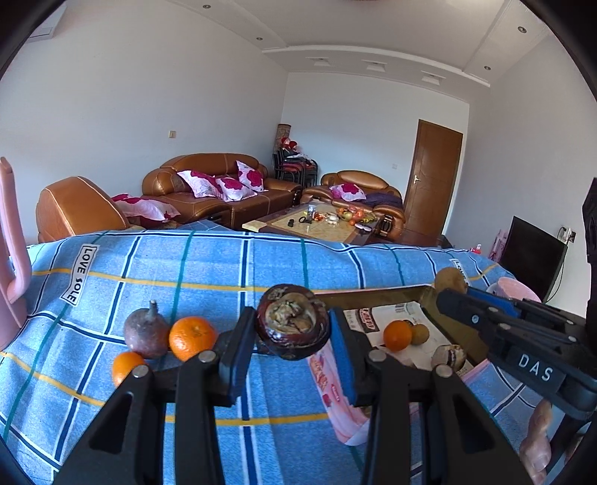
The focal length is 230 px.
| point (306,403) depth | 16.4 centimetres |
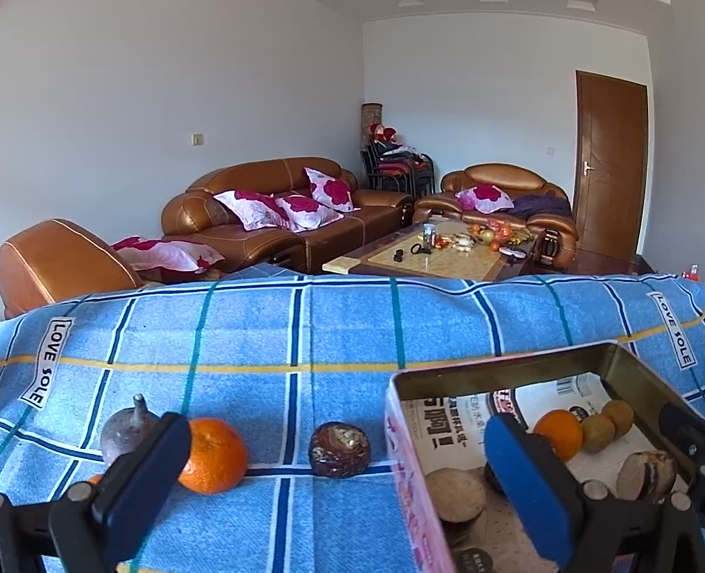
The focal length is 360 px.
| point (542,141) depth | 336.2 centimetres |
